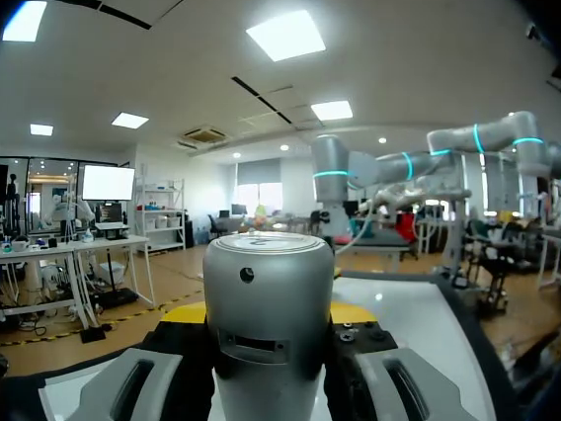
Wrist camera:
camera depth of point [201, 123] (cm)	349
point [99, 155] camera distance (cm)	371
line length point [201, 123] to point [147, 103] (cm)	121
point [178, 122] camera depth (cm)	329
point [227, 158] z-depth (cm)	556
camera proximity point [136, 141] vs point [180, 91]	point [180, 91]
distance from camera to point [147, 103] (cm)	240
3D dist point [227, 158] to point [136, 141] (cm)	254
